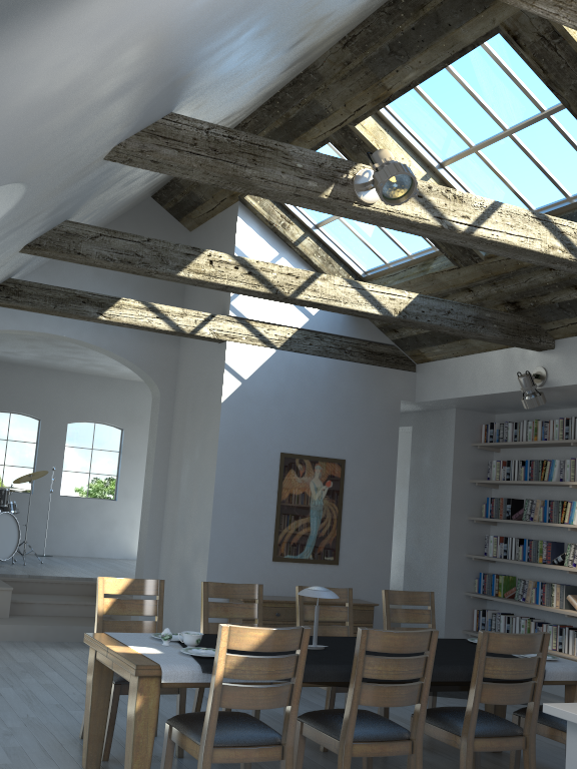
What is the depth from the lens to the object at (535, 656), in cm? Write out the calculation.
Edge pixels: (520, 655), (562, 659)
Physical size across the view ≈ 27.0 cm
Size in the image = sqrt((562 - 520)^2 + (659 - 655)^2) = 42 px
Focal length ≈ 890 px
Distance = focal length * physical size / size in the image = 890 * 27.0 / 42 = 572.1 cm
